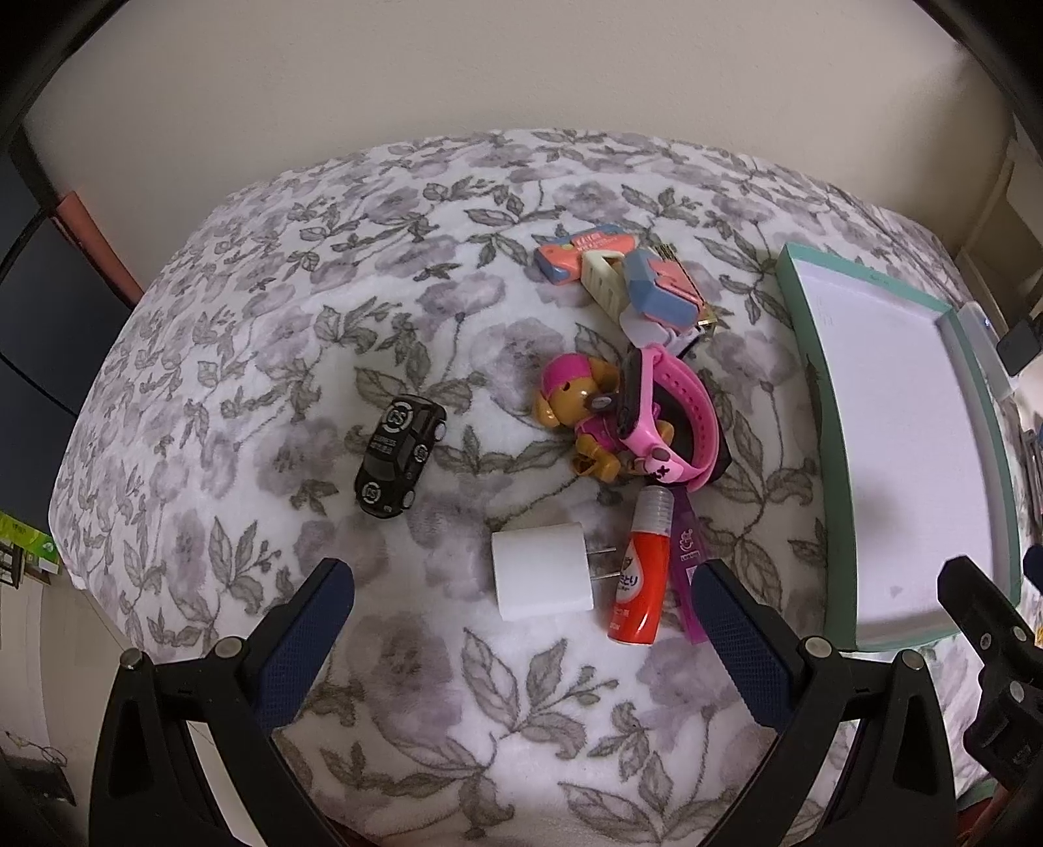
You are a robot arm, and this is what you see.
Query: what move in the camera's directions, left/right, up/down and forward/back, gets the toy dog seen at (577, 378) to where the black toy car seen at (403, 439) is? (Unit: cm) Use signs: + is right and down and forward. Return JSON.
Result: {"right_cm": -9.0, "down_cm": 3.0, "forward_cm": 1.0}
Query: Moving the black toy car horizontally to reach the orange glue tube: right or left? Return JSON.
Result: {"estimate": "right"}
Query: Is a gripper opening of 1.4cm too small to fit around the black toy car? Return JSON.
Result: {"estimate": true}
